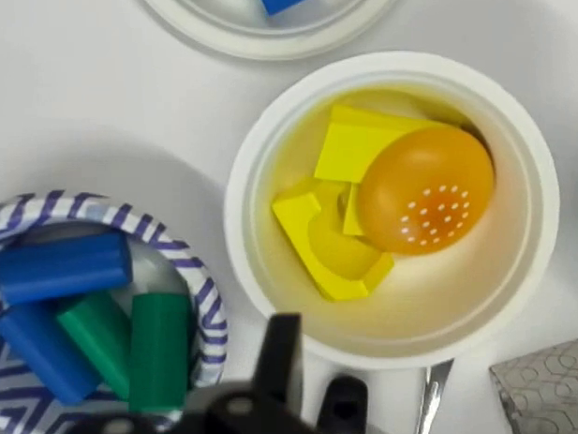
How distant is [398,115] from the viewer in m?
0.327

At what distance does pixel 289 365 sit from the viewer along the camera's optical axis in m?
0.131

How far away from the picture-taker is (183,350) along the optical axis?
35.3 cm

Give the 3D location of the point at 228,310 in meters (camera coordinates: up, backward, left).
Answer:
(-0.053, -0.387, 0.034)

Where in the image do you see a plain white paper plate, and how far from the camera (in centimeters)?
[263,42], 33.4 centimeters

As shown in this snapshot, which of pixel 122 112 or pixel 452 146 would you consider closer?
pixel 452 146

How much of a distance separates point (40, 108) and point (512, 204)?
0.239 m

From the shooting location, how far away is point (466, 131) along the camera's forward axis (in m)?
0.329

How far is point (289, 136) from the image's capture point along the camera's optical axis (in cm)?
32.4

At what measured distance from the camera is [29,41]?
0.354 m

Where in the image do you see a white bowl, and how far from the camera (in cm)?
(392, 348), 33.0 cm

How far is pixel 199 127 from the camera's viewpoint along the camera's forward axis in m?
0.361

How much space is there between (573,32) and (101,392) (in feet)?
1.030

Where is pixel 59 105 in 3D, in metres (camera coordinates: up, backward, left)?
(0.055, -0.362, 0.114)

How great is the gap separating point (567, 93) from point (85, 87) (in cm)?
24.3

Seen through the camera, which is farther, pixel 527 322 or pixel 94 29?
pixel 527 322

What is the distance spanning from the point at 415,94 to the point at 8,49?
199 millimetres

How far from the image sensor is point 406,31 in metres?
0.342

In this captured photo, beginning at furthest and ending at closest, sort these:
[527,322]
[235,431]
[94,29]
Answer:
[527,322] > [94,29] > [235,431]
